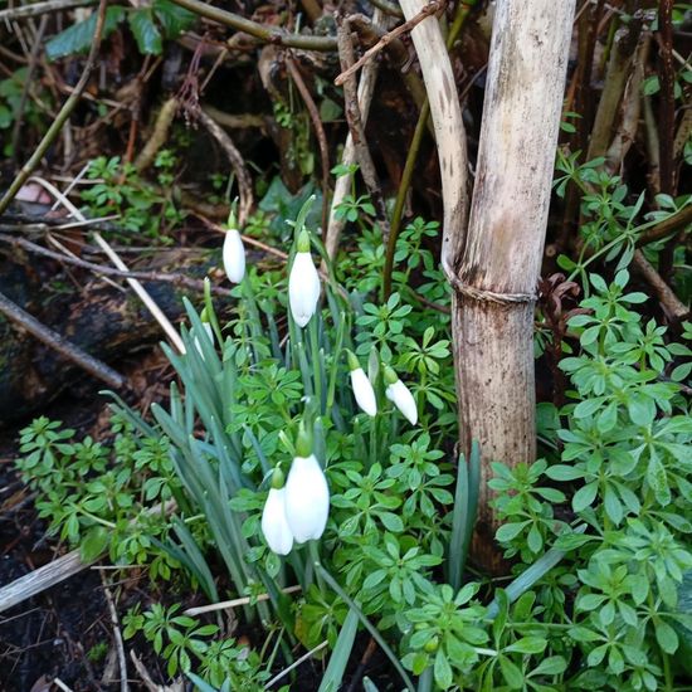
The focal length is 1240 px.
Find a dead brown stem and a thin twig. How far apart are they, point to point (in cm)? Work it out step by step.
Dead brown stem: pixel (357, 127), depth ~ 44.3 cm
Thin twig: pixel (350, 151), depth ~ 46.6 cm
Gap across the image ~ 0.6 cm
Depth gap = 46.6 - 44.3 = 2.3 cm
Total distance = sqrt(gap across the image**2 + depth gap**2) = sqrt(0.6**2 + 2.3**2) = 2.4 cm
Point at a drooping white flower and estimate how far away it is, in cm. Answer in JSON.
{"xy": [303, 283], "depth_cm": 35.5}
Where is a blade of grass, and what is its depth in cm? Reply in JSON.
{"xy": [531, 575], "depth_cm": 34.9}
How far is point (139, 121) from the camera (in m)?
0.630
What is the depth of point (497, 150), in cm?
35.3
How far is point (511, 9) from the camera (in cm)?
34.4
